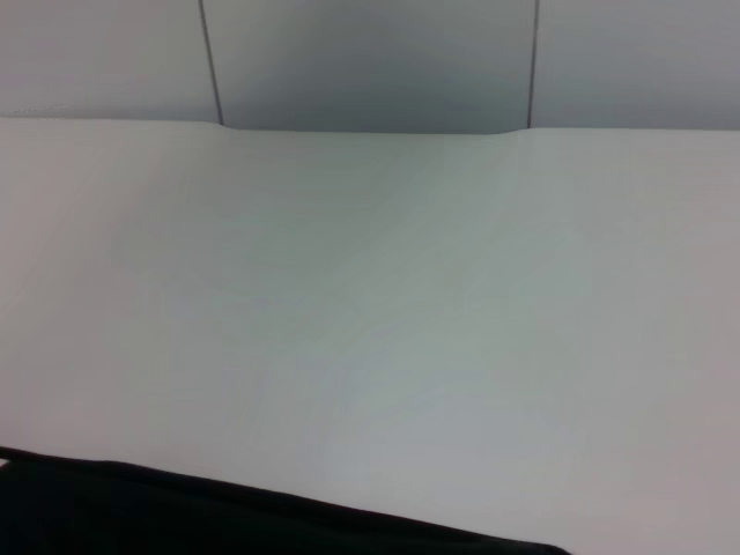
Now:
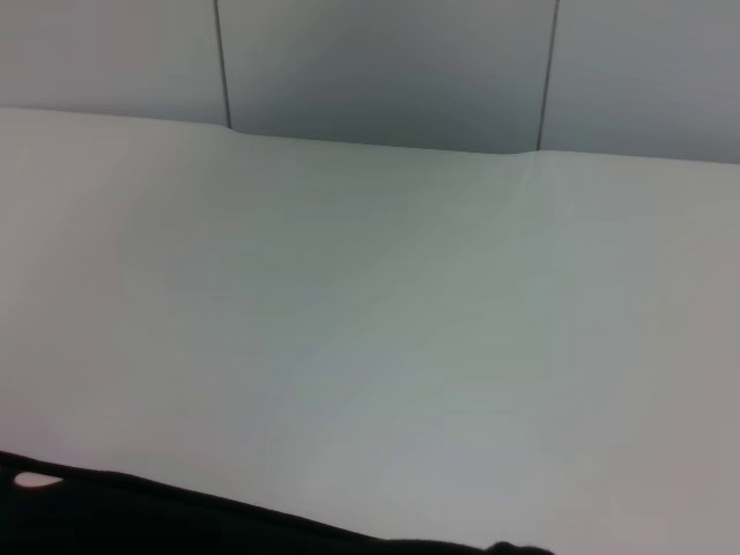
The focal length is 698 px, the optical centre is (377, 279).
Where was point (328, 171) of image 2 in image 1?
[319, 161]
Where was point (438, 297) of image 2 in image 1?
[429, 278]
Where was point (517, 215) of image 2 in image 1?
[507, 194]
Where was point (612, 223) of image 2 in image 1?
[602, 197]
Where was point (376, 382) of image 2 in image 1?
[368, 363]
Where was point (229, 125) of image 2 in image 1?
[221, 121]
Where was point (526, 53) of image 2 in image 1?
[511, 32]
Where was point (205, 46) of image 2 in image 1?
[191, 44]
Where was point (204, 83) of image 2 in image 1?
[193, 81]
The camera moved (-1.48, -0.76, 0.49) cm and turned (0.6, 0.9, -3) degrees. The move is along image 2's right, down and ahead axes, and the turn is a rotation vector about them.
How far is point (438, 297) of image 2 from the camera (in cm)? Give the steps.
In image 1: (429, 278)
Lens distortion: small
Corrected for the turn = (429, 278) rotated by (-0.6, -0.9, 3) degrees = (418, 288)
Parallax in x = 418 - 438 = -20 px
Pixels from centre = 418 - 377 = 41 px
Depth = (focal length · move right - pixels from centre · move ahead) / parallax = (698 · (-1.48) - 41 · 0.49) / (-20) = (-1033.04 - 20.09) / (-20) = -1053.13 / (-20) = 52.7 cm
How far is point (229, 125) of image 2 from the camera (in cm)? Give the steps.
In image 1: (221, 121)
Lens distortion: small
Corrected for the turn = (221, 121) rotated by (-0.6, -0.9, 3) degrees = (218, 120)
Parallax in x = 218 - 229 = -11 px
Pixels from centre = 218 - 377 = -159 px
Depth = (focal length · move right - pixels from centre · move ahead) / parallax = (698 · (-1.48) - (-159) · 0.49) / (-11) = (-1033.04 - (-77.91)) / (-11) = -955.13 / (-11) = 86.8 cm
